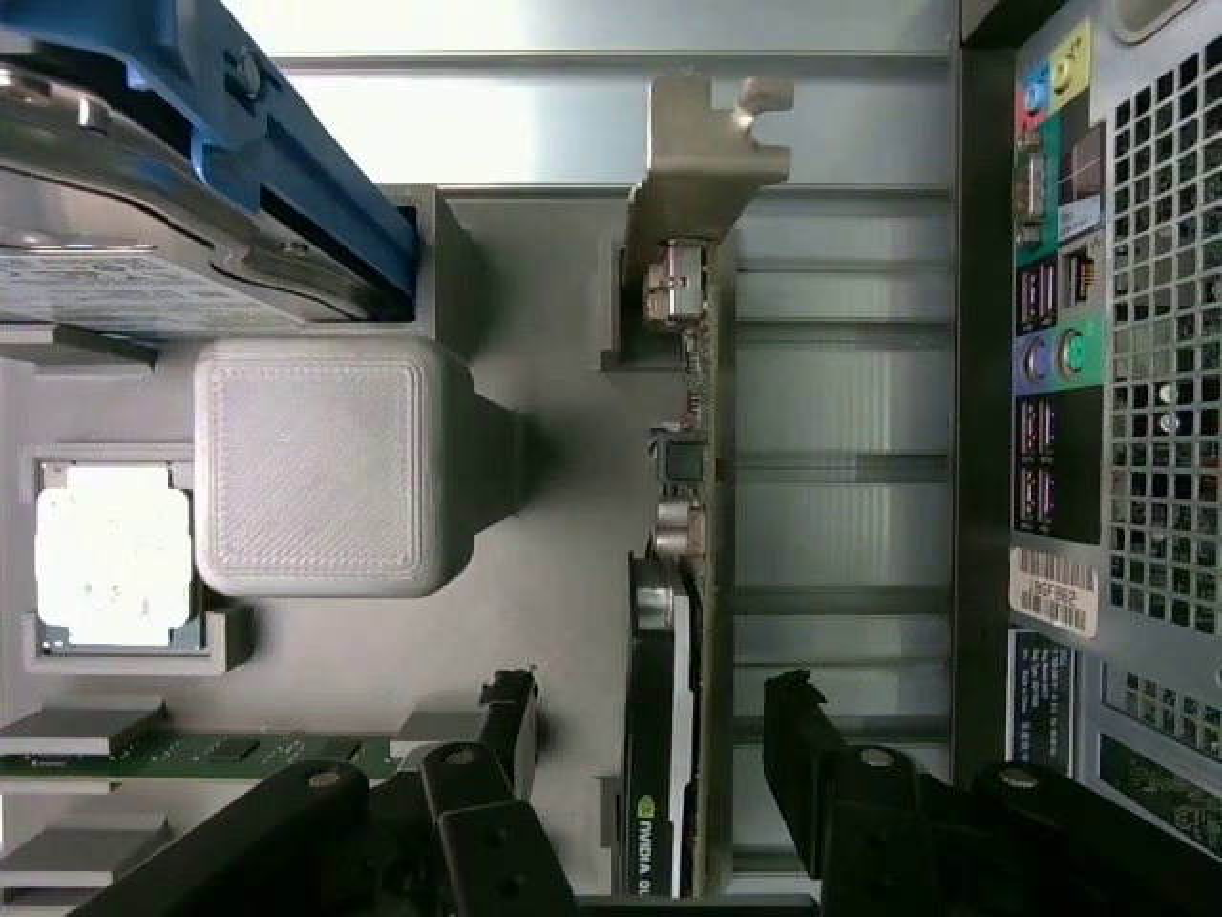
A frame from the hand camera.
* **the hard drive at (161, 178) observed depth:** 9.4 centimetres
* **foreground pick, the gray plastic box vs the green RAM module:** the gray plastic box
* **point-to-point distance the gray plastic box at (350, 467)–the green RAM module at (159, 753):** 18.1 centimetres
